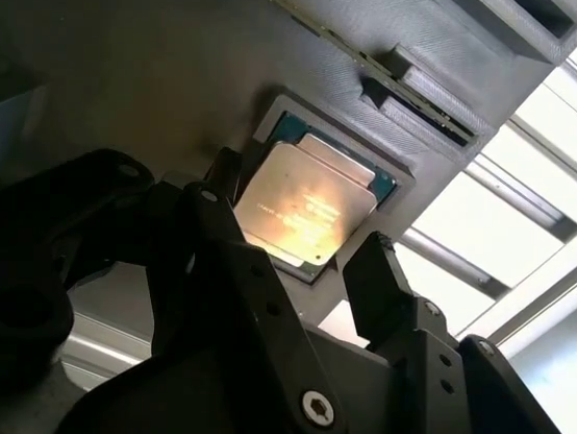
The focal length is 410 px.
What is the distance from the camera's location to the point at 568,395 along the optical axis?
9.52 inches

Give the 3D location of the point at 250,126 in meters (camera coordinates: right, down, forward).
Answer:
(-0.013, -0.032, 0.147)

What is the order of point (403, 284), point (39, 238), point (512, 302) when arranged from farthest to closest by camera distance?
point (512, 302) → point (403, 284) → point (39, 238)

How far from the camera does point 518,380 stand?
10.1 centimetres

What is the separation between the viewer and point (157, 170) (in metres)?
0.154

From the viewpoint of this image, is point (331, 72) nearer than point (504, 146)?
Yes

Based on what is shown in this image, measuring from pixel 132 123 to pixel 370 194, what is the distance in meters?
0.087

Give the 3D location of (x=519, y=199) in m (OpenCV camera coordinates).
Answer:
(0.096, -0.007, 0.172)

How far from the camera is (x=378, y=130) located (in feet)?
0.487

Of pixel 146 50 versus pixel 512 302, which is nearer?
pixel 146 50

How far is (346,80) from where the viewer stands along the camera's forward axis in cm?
14.0

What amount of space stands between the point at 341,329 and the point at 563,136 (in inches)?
4.96

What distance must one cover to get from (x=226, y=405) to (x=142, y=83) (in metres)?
0.112

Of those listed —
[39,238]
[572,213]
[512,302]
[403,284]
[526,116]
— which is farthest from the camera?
[512,302]

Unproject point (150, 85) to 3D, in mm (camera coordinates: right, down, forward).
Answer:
(-47, -45, 139)

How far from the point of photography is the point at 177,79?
13.8 cm

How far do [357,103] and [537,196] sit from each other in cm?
9.0

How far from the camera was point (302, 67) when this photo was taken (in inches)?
5.40

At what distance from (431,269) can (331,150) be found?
0.087 meters

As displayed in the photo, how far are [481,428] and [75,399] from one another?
87 millimetres

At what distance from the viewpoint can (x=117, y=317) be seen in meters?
0.191

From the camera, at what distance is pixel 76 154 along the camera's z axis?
0.495 feet

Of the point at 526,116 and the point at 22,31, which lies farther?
the point at 526,116
